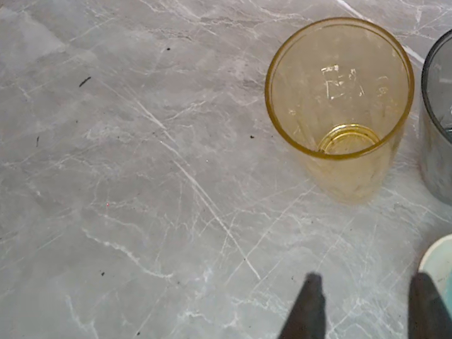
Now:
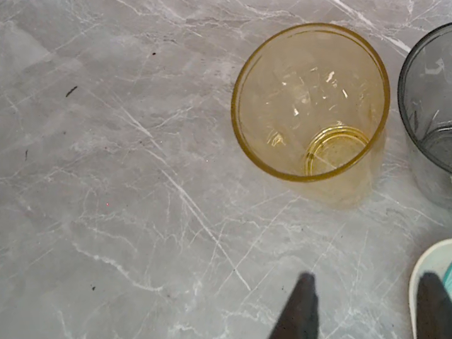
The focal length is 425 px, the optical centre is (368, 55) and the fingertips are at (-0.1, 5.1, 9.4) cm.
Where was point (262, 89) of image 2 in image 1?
[290, 77]
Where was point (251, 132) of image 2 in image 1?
[281, 115]
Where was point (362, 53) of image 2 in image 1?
[387, 47]
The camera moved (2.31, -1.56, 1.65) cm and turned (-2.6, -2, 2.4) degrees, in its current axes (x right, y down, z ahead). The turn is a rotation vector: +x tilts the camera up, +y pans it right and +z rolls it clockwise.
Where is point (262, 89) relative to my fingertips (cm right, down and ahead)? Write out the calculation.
Same point in image 1: (290, 77)
Lens distortion: small
Corrected for the turn = (290, 77) rotated by (2.6, 2, -2.4) degrees = (306, 61)
Shift in x = 306 − 262 = 44 px
Pixels from centre = 306 − 368 = -62 px
Depth = (focal length × move right − pixels from centre × move ahead) ÷ shift = (425 × 2.31 − (-62) × 1.65) ÷ 44 = (981.75 − (-102.3)) ÷ 44 = 1084.05 ÷ 44 = 24.6 cm
Right of the camera ≈ -6.1 cm
Down from the camera ≈ 1.8 cm
From the fingertips = (right, down, depth) − fingertips = (-6.1, 1.8, 24.6) − (-0.1, 5.1, 9.4) = (-6.0, -3.3, 15.2) cm
Between the fingers? no
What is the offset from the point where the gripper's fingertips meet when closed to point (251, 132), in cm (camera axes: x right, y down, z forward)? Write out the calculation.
Same point in image 1: (281, 115)
Lens distortion: small
Corrected for the turn = (281, 115) rotated by (2.6, 2, -2.4) degrees = (299, 98)
Shift in x = 299 − 251 = 48 px
Pixels from centre = 299 − 368 = -69 px
Depth = (focal length × move right − pixels from centre × move ahead) ÷ shift = (425 × 2.31 − (-69) × 1.65) ÷ 48 = (981.75 − (-113.85)) ÷ 48 = 1095.6 ÷ 48 = 22.8 cm
Right of the camera ≈ -6.3 cm
Down from the camera ≈ 3.8 cm
From the fingertips = (right, down, depth) − fingertips = (-6.3, 3.8, 22.8) − (-0.1, 5.1, 9.4) = (-6.2, -1.3, 13.4) cm
Between the fingers? no
